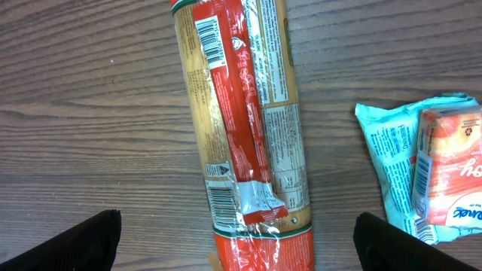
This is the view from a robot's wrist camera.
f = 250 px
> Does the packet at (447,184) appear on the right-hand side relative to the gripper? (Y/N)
Y
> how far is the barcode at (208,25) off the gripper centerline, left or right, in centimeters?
left by 2.1 cm
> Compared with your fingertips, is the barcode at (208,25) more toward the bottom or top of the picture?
top
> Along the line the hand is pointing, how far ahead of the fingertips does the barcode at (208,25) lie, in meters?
0.104 m
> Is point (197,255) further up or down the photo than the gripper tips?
down
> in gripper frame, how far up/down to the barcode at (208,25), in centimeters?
up by 7.0 cm
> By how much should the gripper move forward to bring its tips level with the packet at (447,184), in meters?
0.052 m
